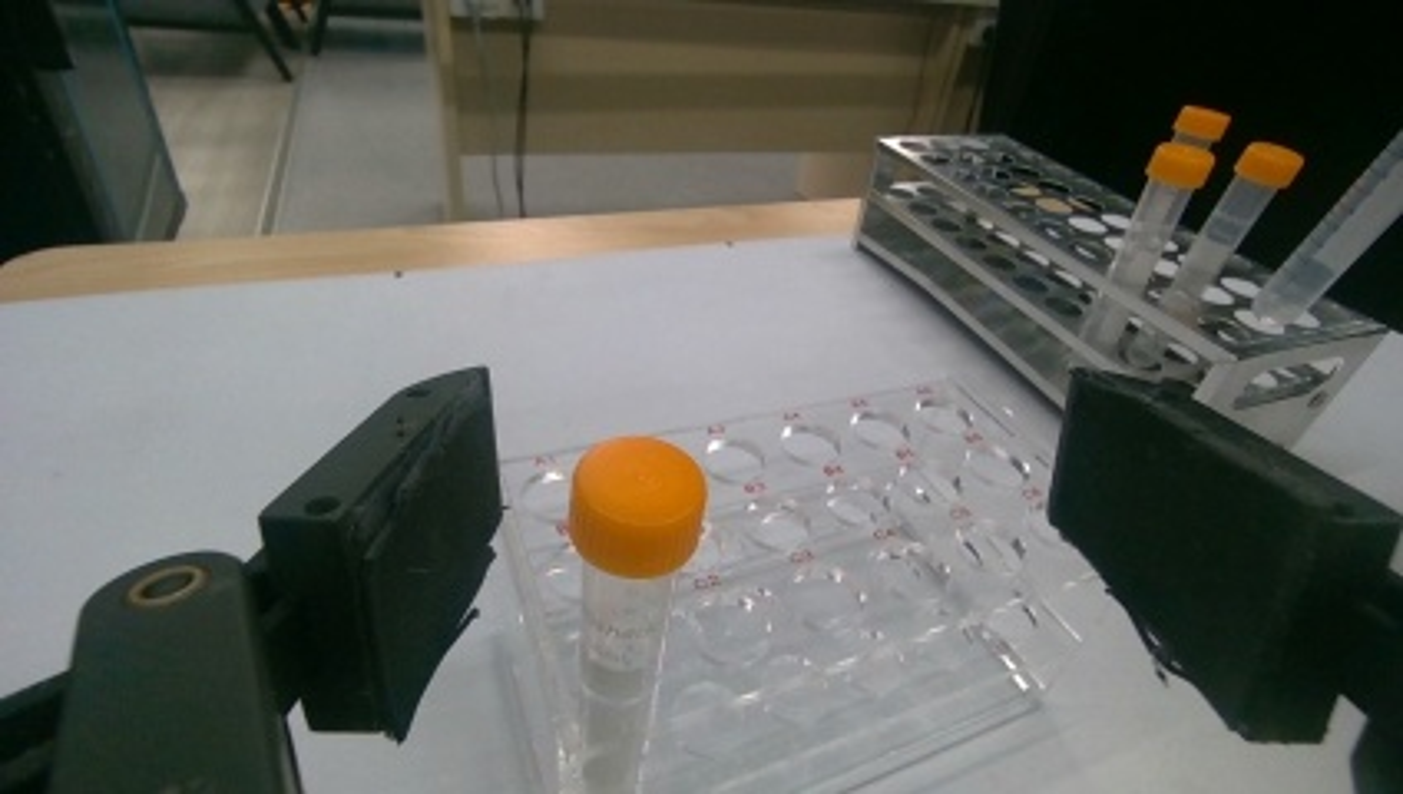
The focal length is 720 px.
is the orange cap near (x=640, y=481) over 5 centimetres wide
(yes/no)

no

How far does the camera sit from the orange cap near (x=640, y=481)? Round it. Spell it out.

eleven centimetres

